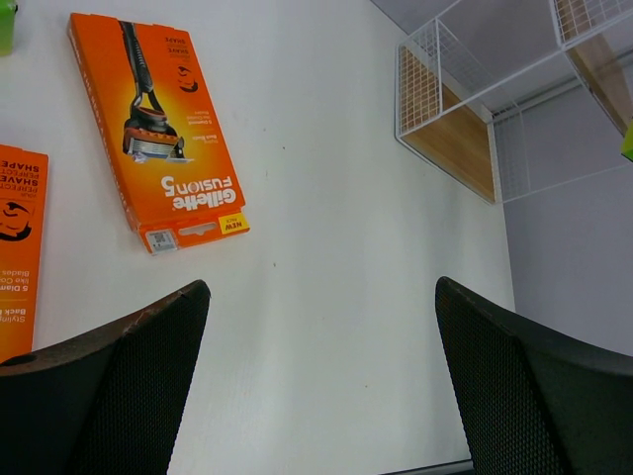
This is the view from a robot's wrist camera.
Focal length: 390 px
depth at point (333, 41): 55.0 cm
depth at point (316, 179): 46.4 cm
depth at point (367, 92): 57.8 cm
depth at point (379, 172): 55.0 cm
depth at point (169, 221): 31.2 cm
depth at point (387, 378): 46.7 cm
